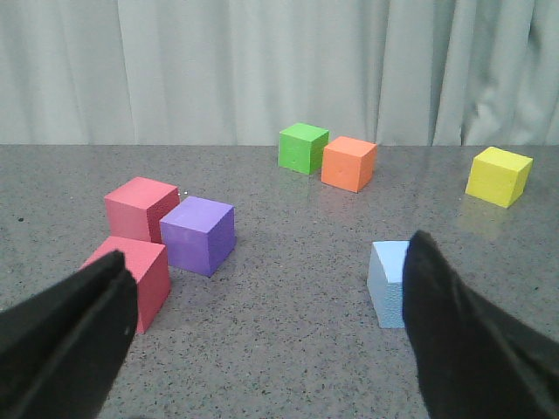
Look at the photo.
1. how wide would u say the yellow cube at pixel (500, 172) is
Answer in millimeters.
around 81 mm
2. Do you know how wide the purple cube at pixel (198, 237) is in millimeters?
around 90 mm
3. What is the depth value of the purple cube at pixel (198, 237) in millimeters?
around 454 mm
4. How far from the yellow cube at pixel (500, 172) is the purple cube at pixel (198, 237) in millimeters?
around 429 mm
